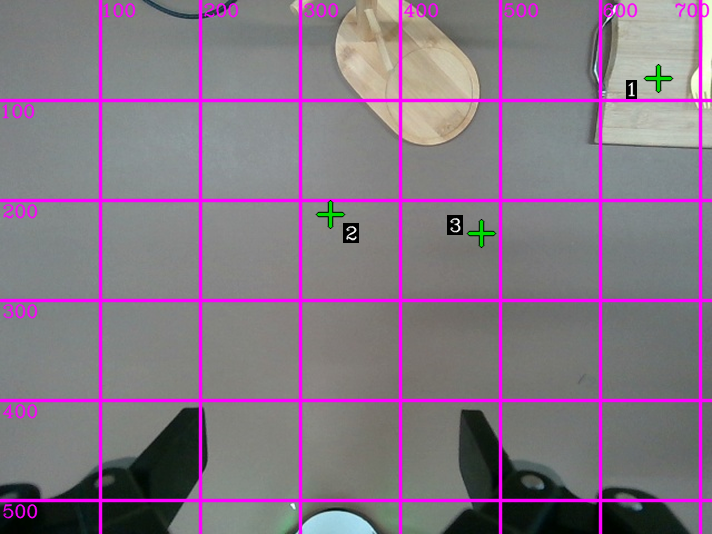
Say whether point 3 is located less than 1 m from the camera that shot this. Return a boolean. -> true
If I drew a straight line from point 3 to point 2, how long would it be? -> 0.224 m
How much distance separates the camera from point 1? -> 0.579 m
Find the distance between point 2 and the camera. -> 0.635 m
